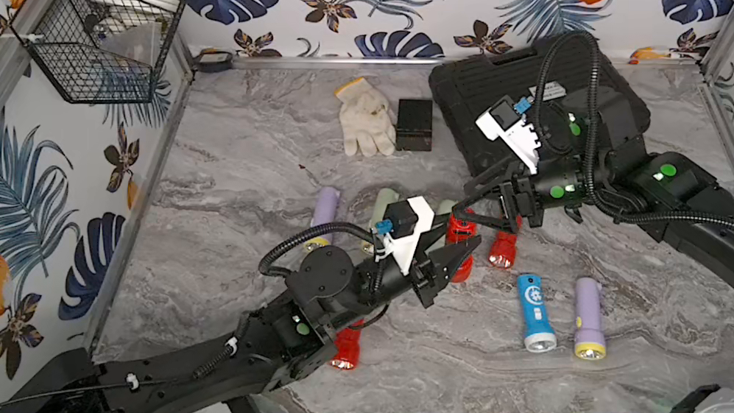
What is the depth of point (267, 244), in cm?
96.1
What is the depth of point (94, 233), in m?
0.94
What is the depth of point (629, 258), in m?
0.95
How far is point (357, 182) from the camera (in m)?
1.05
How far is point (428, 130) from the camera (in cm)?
106.8
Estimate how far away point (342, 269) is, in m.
0.58
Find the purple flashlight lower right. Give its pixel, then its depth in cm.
(588, 342), 82.5 cm
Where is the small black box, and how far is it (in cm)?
(414, 116), 109.9 cm
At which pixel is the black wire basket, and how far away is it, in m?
(98, 21), 0.862 m
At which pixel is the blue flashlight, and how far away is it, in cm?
(537, 324), 85.1 cm
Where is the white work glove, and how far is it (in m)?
(368, 122), 1.124 m
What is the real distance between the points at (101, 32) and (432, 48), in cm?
66.1
